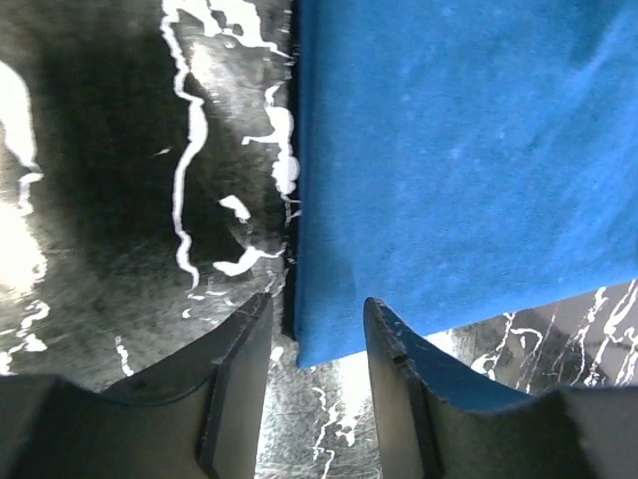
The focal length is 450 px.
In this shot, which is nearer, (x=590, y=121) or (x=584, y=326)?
(x=590, y=121)

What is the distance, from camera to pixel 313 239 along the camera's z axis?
0.149 meters

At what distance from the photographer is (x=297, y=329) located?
0.167 m

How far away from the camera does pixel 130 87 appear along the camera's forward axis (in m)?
0.115

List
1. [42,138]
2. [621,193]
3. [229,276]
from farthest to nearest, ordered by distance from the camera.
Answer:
[621,193]
[229,276]
[42,138]

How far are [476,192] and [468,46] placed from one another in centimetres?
5.3

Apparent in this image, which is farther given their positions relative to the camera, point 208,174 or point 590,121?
point 590,121

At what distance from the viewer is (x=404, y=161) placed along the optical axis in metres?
0.147

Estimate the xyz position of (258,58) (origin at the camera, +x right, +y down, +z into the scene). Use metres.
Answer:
(-0.017, -0.050, 0.125)

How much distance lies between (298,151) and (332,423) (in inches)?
5.62

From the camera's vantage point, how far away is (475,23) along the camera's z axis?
0.438ft

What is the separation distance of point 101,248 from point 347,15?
0.095 meters

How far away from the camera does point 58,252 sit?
125 mm

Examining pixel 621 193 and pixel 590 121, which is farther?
pixel 621 193

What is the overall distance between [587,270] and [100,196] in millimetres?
218

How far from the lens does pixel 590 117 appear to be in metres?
0.171

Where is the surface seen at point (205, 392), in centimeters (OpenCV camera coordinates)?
(-1.8, 2.4, 7.0)

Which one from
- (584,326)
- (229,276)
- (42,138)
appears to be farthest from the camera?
(584,326)

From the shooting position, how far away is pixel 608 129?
178 mm

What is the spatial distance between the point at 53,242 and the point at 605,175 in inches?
8.32

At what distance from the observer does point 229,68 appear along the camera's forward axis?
4.84 inches

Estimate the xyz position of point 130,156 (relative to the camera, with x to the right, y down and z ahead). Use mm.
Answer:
(-51, -23, 122)

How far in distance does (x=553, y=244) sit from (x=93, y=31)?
0.190 m
